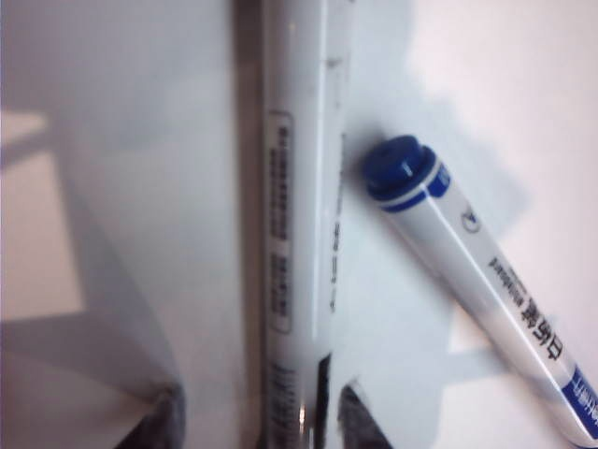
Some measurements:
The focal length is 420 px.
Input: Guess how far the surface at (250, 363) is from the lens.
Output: 0.102 m
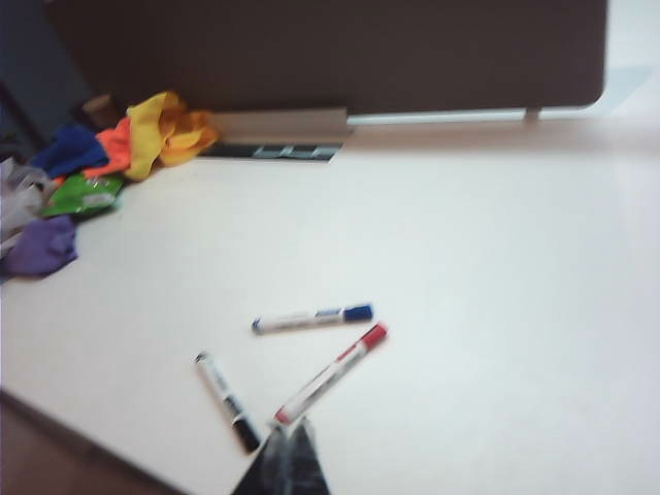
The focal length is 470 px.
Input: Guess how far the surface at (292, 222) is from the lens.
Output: 0.723 m
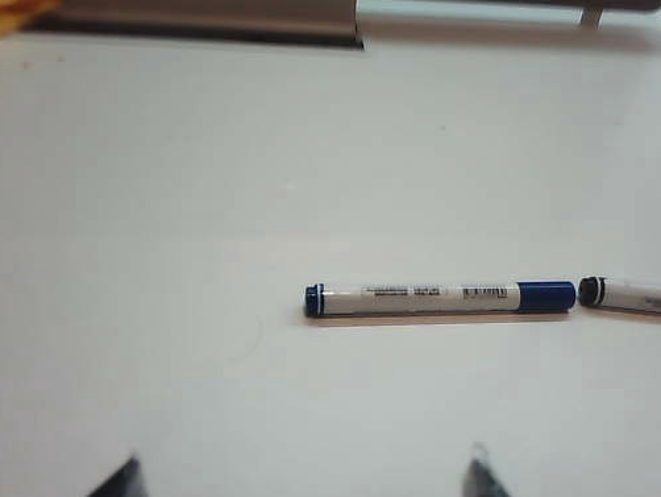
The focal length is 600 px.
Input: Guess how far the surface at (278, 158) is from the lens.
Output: 0.440 m
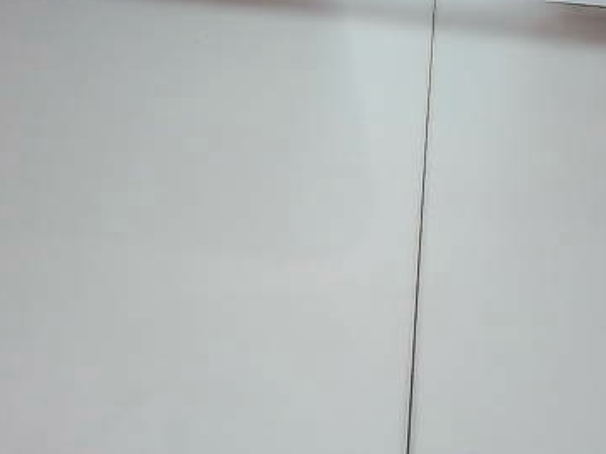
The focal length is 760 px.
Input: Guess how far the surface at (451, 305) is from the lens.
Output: 0.342 m
